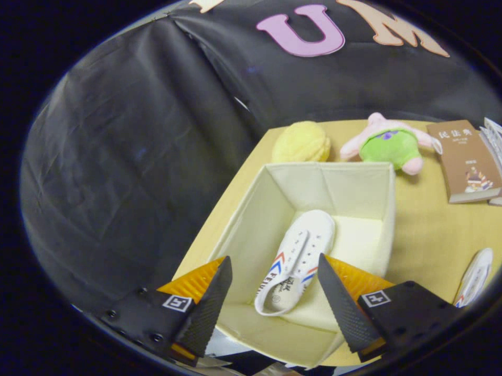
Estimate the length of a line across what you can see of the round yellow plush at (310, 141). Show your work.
Physical span: about 15.1 cm
Opposite edges: (274, 142), (331, 141)
Span in the image = sqrt((331 - 274)^2 + (142 - 141)^2) = 57 px
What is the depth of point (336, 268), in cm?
11.7
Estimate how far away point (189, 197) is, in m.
0.661
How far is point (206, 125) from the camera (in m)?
0.672
